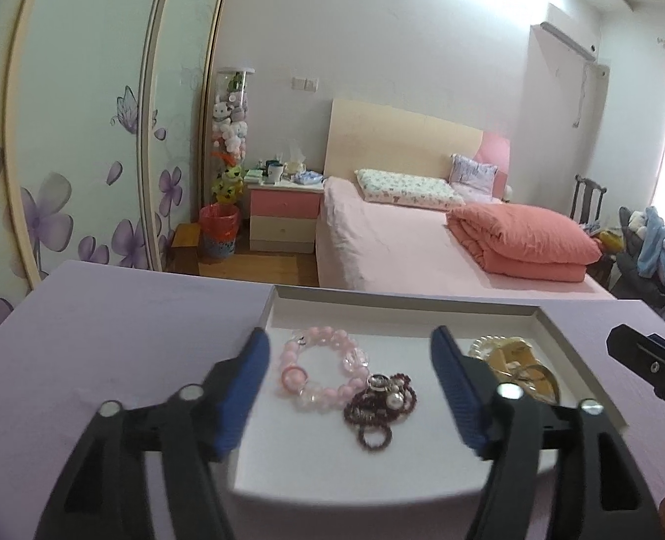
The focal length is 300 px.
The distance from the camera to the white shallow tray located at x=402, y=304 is 316 millimeters.
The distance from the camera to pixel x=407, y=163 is 2063 millimeters.
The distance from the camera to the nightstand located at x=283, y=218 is 1899 millimeters.
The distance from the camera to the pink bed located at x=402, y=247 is 1256 millimeters.
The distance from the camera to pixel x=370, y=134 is 1953 millimeters.
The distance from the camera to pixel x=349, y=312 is 312 millimeters.
